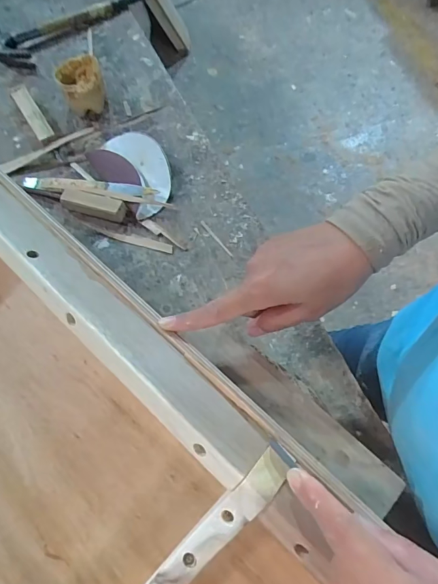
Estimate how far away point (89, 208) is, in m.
0.453
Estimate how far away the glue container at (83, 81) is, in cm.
51.5
